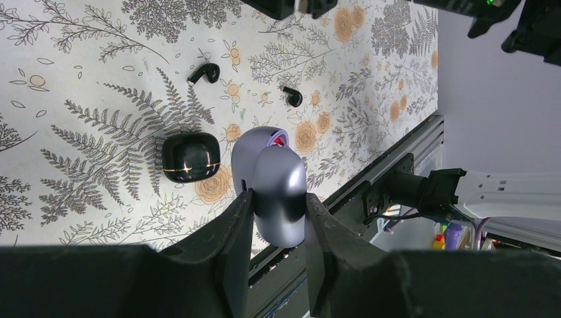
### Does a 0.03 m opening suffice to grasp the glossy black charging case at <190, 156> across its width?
No

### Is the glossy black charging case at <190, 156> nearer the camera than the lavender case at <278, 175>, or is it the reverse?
The lavender case

